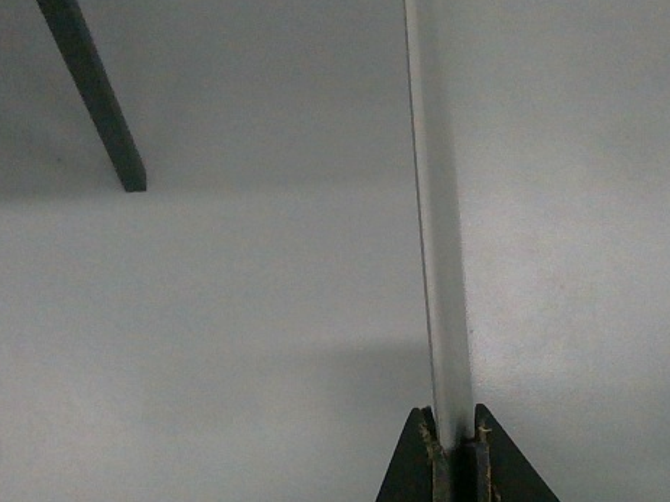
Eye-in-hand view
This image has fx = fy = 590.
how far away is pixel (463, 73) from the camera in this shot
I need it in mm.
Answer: 122 millimetres
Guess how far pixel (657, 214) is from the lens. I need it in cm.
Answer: 11.2 centimetres
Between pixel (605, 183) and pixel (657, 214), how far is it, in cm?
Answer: 1.2 centimetres
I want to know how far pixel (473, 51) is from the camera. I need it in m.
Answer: 0.123 metres
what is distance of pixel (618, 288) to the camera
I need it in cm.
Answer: 10.8 centimetres
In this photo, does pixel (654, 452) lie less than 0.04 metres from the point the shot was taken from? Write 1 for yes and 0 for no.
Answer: 0
